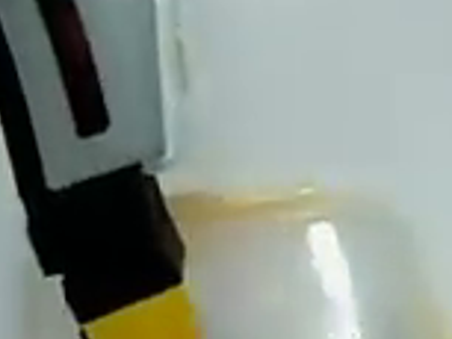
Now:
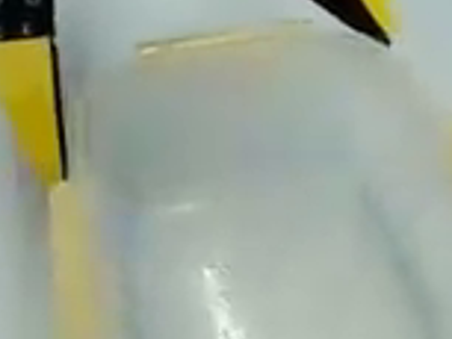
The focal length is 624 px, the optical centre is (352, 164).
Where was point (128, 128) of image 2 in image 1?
hidden
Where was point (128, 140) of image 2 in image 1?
hidden
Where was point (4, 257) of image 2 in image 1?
out of view
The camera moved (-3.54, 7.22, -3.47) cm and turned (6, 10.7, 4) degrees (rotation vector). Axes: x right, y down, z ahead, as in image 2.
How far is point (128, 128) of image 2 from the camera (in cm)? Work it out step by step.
In image 1: hidden, so can't triangulate
Depth ~ 20.0 cm
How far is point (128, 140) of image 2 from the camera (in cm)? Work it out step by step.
In image 1: hidden, so can't triangulate
Depth ~ 20.1 cm
